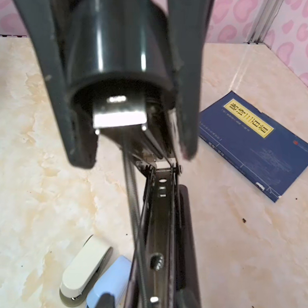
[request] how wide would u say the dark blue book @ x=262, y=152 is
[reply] The estimated width of the dark blue book @ x=262, y=152 is 182 millimeters.
